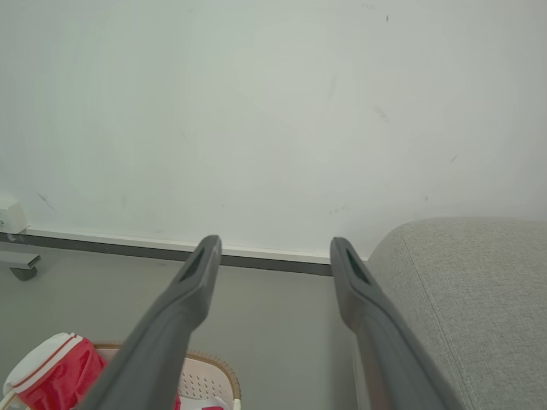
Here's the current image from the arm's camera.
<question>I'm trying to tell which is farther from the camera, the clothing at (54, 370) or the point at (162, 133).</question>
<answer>The point at (162, 133), by depth.</answer>
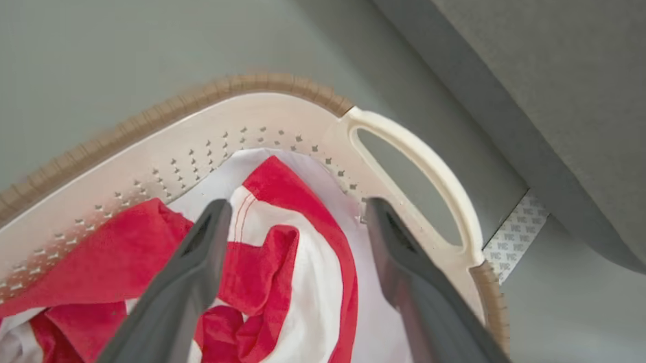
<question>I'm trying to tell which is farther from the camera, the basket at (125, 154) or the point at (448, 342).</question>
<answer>The basket at (125, 154), by depth.</answer>
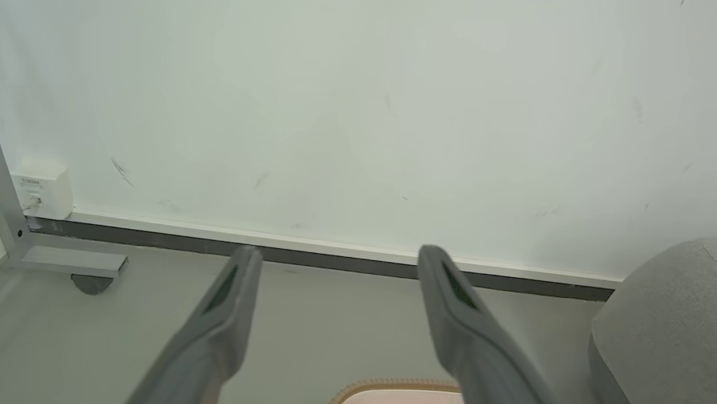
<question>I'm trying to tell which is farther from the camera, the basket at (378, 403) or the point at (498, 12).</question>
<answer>The point at (498, 12), by depth.</answer>
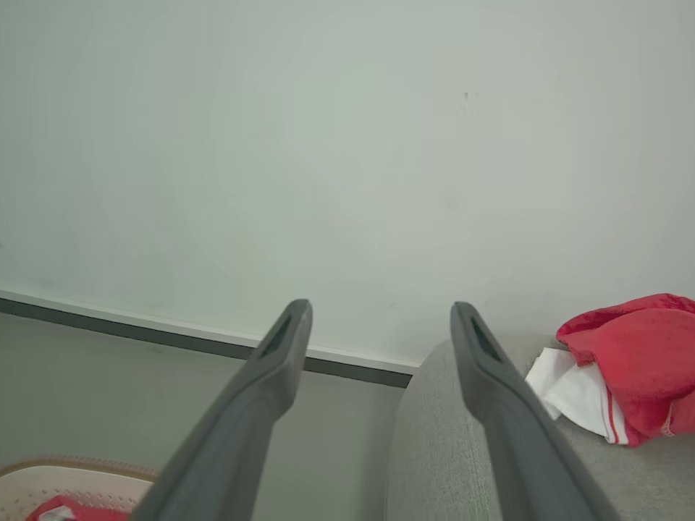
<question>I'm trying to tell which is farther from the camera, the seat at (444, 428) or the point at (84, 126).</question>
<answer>The point at (84, 126), by depth.</answer>
